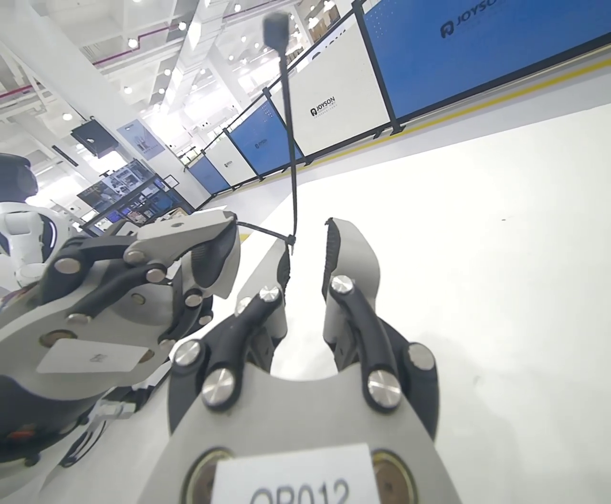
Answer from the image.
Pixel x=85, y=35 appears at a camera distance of 3.554 m.
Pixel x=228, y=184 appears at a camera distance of 4.435 m.
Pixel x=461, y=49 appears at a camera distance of 1.568 m.
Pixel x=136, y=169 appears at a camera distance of 3.793 m.
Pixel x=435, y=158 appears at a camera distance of 0.403 m.
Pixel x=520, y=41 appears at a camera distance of 1.385 m.
